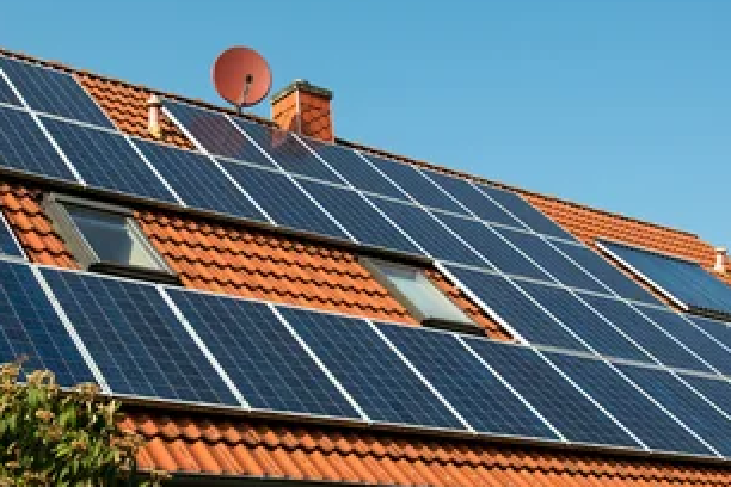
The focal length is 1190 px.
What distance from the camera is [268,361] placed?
829 centimetres

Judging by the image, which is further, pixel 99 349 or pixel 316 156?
pixel 316 156

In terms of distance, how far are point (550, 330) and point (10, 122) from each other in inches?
211

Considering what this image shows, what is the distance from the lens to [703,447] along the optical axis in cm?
1063

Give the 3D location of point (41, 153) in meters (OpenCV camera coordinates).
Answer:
(-2.76, -0.76, 9.94)

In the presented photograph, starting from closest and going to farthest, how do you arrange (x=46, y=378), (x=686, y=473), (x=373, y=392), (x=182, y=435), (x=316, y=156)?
1. (x=46, y=378)
2. (x=182, y=435)
3. (x=373, y=392)
4. (x=686, y=473)
5. (x=316, y=156)

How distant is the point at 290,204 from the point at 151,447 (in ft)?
16.5

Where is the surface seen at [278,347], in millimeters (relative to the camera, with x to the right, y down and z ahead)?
(-631, 750, 8539)

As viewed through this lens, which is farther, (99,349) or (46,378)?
(99,349)

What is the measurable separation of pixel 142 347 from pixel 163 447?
83 cm

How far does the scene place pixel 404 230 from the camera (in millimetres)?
12387

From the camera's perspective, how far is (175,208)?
1016 cm

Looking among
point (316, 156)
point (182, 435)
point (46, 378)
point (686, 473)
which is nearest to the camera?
point (46, 378)

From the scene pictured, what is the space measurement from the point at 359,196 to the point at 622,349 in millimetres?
3164

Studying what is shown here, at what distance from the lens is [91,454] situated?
4975 millimetres

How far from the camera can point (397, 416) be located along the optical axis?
27.7ft

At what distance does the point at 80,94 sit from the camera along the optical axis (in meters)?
12.2

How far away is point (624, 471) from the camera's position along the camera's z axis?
31.9ft

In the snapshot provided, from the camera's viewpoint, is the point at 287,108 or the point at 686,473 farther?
the point at 287,108

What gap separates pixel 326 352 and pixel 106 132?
3.79 metres

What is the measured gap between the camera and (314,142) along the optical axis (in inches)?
581

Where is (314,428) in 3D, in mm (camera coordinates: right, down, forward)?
(-349, 1248, 8000)

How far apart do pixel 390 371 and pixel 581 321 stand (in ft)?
12.1
